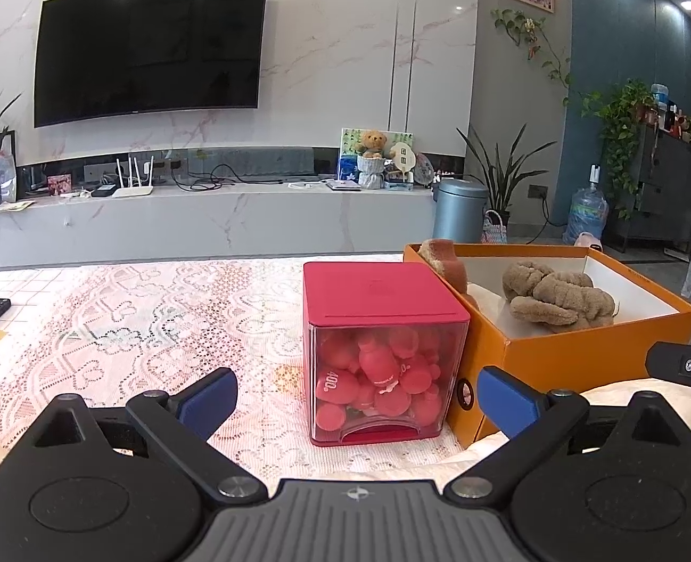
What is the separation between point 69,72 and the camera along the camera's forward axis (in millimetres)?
1391

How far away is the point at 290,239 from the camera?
1.860 m

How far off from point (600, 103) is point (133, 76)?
282.9 cm

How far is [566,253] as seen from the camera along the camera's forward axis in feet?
1.583

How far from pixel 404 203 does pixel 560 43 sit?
5.265 ft

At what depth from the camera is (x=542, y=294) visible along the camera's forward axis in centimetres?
35.8

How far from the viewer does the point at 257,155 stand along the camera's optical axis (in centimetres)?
192.2

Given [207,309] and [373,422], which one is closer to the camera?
[373,422]

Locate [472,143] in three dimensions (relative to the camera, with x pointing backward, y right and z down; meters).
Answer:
(-2.127, 0.735, -0.799)

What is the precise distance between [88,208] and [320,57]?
134.2 cm

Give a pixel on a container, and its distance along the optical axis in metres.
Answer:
(382, 352), 0.280 metres

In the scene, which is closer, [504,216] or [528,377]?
[528,377]

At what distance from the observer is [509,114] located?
2105 millimetres

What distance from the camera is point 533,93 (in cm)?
207.7

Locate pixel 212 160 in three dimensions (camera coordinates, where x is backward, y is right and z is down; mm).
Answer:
(-1870, -677, -608)

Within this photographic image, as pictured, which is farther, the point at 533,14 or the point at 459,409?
the point at 533,14

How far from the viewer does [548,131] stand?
219.6 cm

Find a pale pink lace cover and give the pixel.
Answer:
[142,326]

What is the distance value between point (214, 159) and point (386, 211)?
90.5cm
